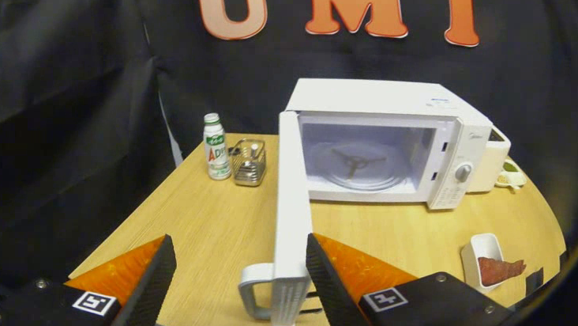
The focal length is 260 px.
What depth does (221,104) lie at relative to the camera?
0.99 m

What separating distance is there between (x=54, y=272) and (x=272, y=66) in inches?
46.30

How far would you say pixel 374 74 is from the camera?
2.718ft

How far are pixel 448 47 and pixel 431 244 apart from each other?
0.74 metres

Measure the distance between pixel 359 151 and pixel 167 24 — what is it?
86.6 cm

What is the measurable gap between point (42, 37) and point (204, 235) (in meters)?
0.77

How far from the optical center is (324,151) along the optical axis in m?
0.69

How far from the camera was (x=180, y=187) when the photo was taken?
64.4 cm

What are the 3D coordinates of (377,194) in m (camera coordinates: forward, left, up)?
(0.558, -0.202, -0.083)

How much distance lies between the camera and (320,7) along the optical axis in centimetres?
71.5

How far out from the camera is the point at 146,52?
82.3cm

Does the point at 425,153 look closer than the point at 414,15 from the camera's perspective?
Yes

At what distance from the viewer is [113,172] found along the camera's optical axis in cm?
78.7

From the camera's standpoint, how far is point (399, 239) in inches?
18.93

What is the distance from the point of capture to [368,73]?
82.8 centimetres

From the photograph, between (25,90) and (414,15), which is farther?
(414,15)

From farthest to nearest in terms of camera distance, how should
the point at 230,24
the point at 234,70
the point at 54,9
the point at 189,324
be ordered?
the point at 234,70, the point at 230,24, the point at 54,9, the point at 189,324

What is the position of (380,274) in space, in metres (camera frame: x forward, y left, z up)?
(0.104, -0.045, -0.059)

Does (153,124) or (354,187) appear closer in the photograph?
(354,187)

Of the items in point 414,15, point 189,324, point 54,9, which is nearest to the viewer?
point 189,324

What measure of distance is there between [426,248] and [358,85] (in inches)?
18.32

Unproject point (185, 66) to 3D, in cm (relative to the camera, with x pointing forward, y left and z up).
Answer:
(89.9, 40.0, 44.0)

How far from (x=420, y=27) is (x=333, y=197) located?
71.6cm
